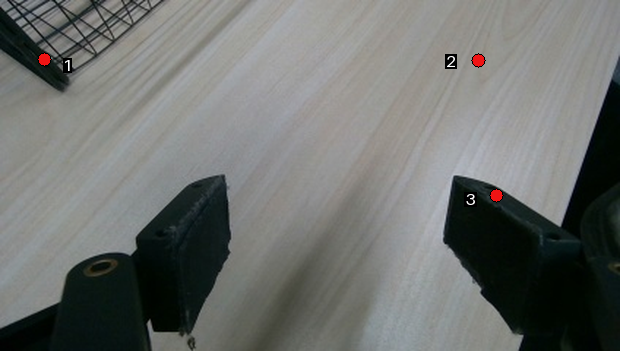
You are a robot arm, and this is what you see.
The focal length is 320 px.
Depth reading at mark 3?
3.3 inches.
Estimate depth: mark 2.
7.5 inches.
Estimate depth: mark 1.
5.6 inches.
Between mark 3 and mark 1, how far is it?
7.4 inches.
